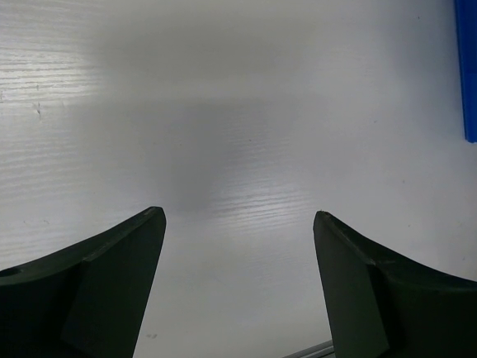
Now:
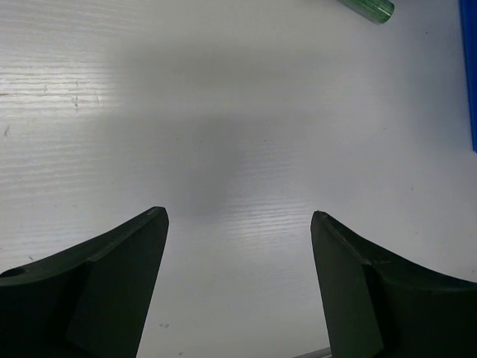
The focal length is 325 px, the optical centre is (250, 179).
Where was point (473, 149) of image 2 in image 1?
[465, 137]
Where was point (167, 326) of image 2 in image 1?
[155, 336]
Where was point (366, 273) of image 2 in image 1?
on the gripper
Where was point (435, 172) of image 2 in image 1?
[427, 163]
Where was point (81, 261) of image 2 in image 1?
on the gripper
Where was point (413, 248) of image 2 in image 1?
[405, 241]
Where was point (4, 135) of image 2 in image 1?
out of view
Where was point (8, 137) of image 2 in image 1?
out of view
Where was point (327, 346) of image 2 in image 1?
[320, 342]
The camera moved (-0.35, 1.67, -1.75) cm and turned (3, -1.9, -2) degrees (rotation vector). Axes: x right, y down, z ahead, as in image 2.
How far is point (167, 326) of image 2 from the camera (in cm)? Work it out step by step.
In image 1: (155, 336)
Lens distortion: small
With the camera's turn undone = (155, 336) rotated by (-3, 1.9, 2) degrees = (158, 353)
Parallax in y = 353 - 326 = 27 px
Pixels from centre = 353 - 179 = 174 px
Depth = (focal length × move down - pixels from centre × move ahead) / parallax = (325 × 1.67 - 174 × (-1.75)) / 27 = (542.75 - (-304.5)) / 27 = 847.25 / 27 = 31.4 cm
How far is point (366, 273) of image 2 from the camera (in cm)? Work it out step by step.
In image 1: it moves with the camera, so can't triangulate
Depth by eye ≈ 8.0 cm
